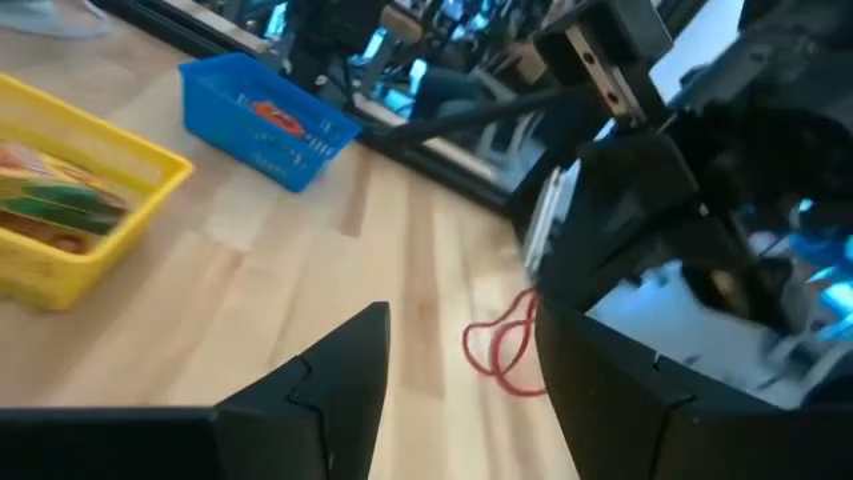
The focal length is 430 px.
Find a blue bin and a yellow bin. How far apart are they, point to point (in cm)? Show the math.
Blue bin: at (229, 82), depth ≈ 45.8 cm
Yellow bin: at (48, 275), depth ≈ 20.5 cm
Difference in the image plane ≈ 19.1 cm
Depth difference = 45.8 - 20.5 = 25.3 cm
Total distance = √(difference in the image plane² + depth difference²) = √(19.1² + 25.3²) = 31.7 cm
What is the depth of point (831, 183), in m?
0.16
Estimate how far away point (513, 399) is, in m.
0.37
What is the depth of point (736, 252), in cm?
18.3
